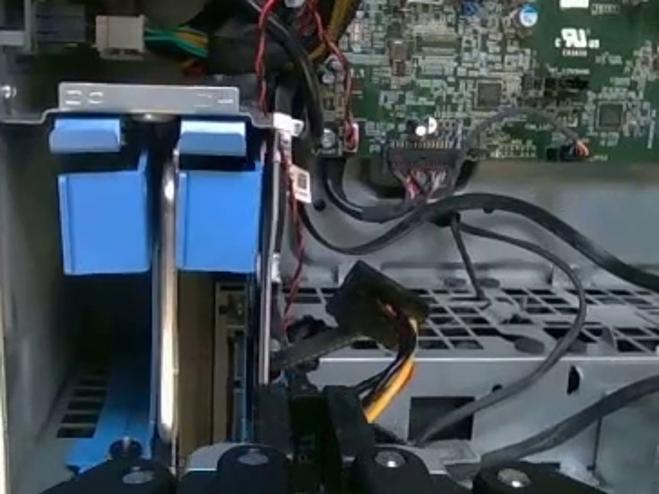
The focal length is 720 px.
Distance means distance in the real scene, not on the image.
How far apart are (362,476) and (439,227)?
0.796ft

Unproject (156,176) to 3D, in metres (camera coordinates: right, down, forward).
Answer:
(-0.046, -0.019, 0.185)

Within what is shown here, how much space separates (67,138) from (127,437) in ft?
0.360

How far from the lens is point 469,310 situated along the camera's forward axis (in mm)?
319

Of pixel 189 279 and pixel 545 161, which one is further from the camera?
pixel 545 161

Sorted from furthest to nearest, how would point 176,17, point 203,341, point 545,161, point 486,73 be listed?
point 545,161 → point 486,73 → point 176,17 → point 203,341

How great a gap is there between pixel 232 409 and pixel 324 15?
0.457 ft

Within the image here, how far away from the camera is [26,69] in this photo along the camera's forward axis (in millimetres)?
177

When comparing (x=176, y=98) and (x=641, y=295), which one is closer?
(x=176, y=98)

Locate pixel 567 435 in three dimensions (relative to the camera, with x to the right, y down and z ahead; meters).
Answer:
(0.083, 0.066, 0.266)

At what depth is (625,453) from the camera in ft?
0.868

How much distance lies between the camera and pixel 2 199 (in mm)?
168

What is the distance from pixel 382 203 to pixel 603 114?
10.9 centimetres

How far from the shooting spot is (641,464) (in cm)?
25.4

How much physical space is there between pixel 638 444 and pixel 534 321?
68 mm

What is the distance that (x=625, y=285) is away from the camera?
35.8 centimetres

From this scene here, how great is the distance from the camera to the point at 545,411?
277 mm

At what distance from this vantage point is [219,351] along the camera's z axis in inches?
7.69

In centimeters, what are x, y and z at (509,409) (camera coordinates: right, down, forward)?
(6.5, 5.9, 27.5)

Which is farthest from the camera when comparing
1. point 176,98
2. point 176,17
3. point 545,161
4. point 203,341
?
point 545,161

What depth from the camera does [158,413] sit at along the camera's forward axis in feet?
0.666

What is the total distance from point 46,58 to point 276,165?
7.0 centimetres

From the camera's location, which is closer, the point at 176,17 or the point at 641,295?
the point at 176,17
